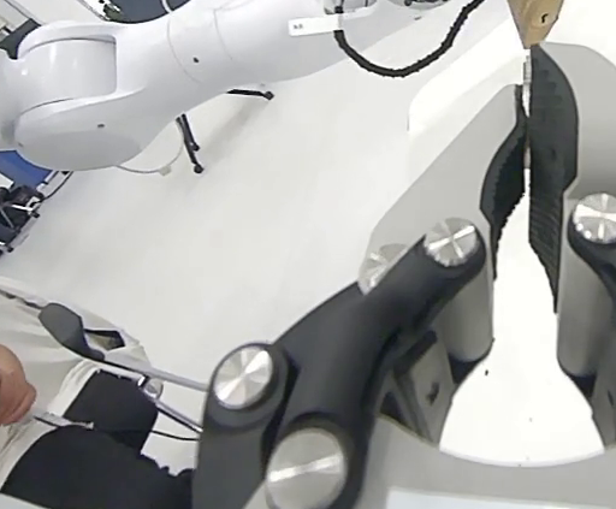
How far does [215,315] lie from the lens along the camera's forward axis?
2.97 meters

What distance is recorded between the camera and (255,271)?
2.91 metres

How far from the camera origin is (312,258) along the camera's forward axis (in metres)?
2.56

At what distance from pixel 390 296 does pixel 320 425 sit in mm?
19

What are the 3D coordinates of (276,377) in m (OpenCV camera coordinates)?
(-0.003, 0.015, 0.082)

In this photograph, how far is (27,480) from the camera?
1307 millimetres

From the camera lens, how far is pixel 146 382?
1.74m

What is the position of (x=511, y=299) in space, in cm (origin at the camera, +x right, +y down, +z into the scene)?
(13.4, 3.3, 38.8)

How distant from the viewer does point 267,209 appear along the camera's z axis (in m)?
3.19

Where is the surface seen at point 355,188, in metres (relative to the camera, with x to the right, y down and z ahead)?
(0.202, -0.275, 2.564)

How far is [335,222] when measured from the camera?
8.393ft

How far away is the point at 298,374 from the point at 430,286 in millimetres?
20

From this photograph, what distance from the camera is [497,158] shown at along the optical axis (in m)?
0.10

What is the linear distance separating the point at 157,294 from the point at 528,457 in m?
3.56

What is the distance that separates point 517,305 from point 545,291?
22 mm

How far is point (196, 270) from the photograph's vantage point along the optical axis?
3.49 m
